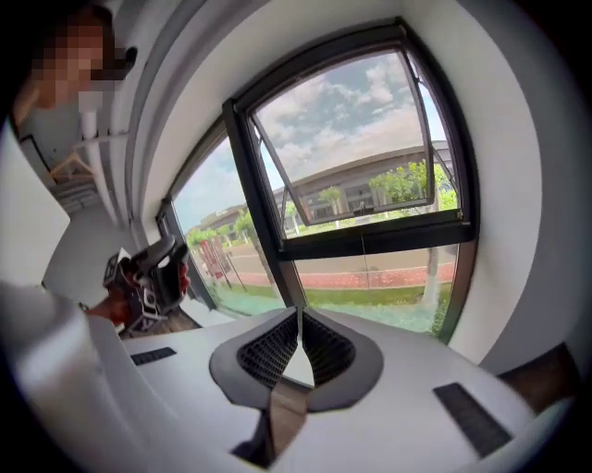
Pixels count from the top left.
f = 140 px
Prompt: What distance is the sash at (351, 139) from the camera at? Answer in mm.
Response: Around 481 mm

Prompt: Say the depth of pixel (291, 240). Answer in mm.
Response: Around 711 mm

